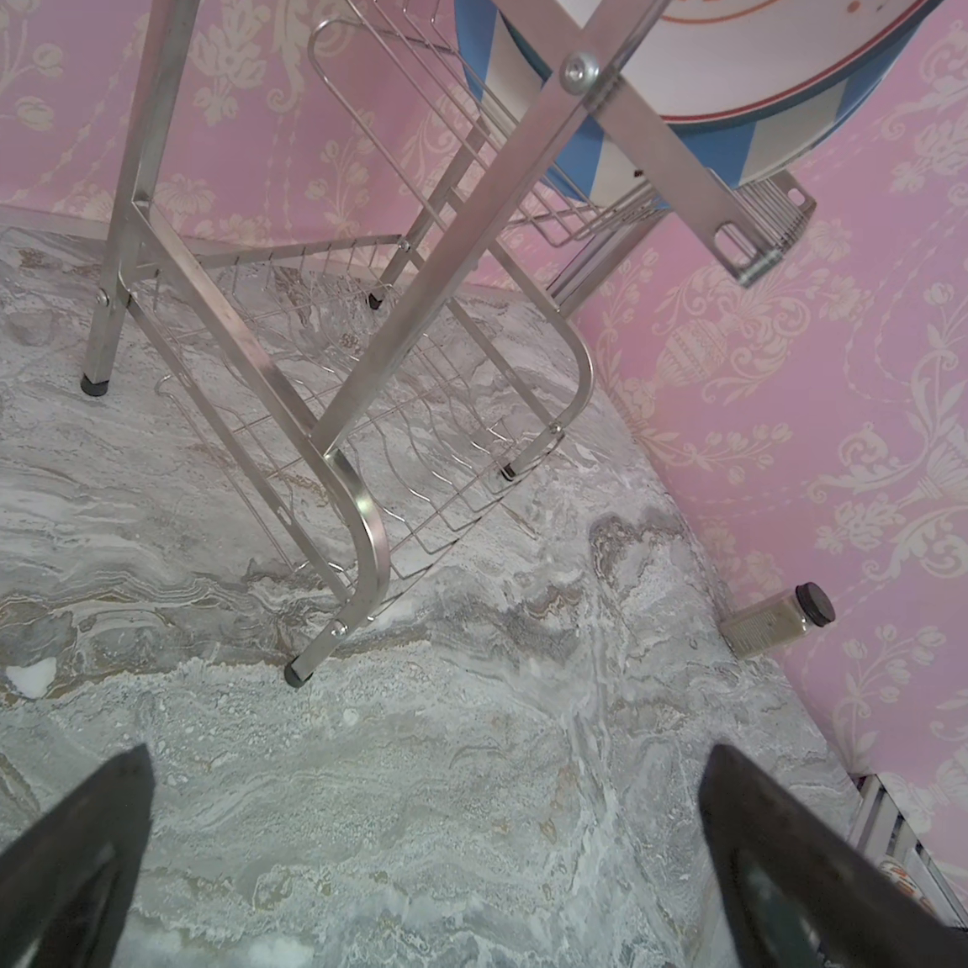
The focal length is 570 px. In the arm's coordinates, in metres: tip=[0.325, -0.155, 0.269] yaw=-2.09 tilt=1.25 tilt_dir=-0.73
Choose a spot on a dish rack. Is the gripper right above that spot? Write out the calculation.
Dish rack: pixel (334, 447)
Spot straight below the gripper: (115, 917)
Gap right in the picture ≈ 0.015 m
Gap up in the picture ≈ 0.155 m
Picture right, in the arm's axes = (cos(yaw), sin(yaw)) = (cos(-2.09), sin(-2.09)) = (-0.496, -0.868)
Picture up, in the arm's axes = (-sin(yaw), cos(yaw)) = (0.868, -0.496)
Move = gap right * picture right + gap up * picture up = 0.015 * (-0.496, -0.868) + 0.155 * (0.868, -0.496) = (0.127, -0.090) m
Target = tip + move = (0.325, -0.155) + (0.127, -0.090) = (0.452, -0.245) m
Length of the move = sqrt(0.127^2 + (-0.090)^2) = 0.156 m
Lined up (within 0.02 m)? 0.156 >= 0.02, so no
